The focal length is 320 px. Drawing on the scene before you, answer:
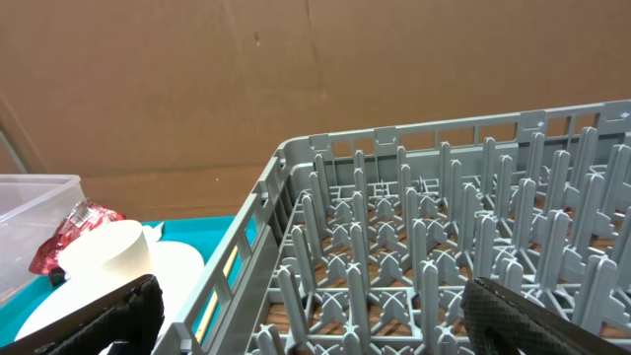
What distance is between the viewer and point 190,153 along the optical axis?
713 mm

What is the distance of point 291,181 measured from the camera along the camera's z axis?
1.529 feet

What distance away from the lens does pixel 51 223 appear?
1.435 feet

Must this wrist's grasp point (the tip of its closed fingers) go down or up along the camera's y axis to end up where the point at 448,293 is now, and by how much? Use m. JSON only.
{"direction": "down", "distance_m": 0.066}

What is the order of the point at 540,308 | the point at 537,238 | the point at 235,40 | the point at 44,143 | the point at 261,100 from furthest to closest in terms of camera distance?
the point at 44,143, the point at 261,100, the point at 235,40, the point at 537,238, the point at 540,308

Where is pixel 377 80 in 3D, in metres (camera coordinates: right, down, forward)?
(0.113, -0.167, 0.559)

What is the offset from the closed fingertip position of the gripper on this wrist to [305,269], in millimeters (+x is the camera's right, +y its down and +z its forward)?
(-7, 53, 206)

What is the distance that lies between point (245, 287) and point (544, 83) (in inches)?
21.53

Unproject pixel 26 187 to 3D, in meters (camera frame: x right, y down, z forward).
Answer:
(-0.491, 0.020, 0.543)

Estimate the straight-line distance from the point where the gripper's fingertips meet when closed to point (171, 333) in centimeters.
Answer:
14.3

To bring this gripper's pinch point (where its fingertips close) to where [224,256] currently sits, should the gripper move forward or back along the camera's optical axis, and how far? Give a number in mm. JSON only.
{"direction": "forward", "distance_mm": 160}

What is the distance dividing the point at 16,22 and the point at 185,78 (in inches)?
15.06

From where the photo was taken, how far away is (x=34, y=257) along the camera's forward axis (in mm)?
407

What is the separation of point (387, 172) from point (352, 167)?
5.3 centimetres

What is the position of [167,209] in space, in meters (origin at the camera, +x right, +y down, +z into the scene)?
(-0.259, 0.060, 0.568)

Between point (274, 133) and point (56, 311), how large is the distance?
0.43 m

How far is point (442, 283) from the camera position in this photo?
1.000ft

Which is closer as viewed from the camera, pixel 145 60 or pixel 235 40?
pixel 235 40

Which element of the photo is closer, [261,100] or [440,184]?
[440,184]

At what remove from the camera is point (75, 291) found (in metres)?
0.38

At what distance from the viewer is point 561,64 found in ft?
1.61

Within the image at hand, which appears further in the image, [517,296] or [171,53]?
[171,53]

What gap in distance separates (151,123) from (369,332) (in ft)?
2.12

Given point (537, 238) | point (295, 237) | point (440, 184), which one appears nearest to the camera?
point (295, 237)

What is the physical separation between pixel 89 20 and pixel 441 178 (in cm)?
71.2

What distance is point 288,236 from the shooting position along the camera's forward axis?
0.40 meters

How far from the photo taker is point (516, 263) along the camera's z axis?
205 millimetres
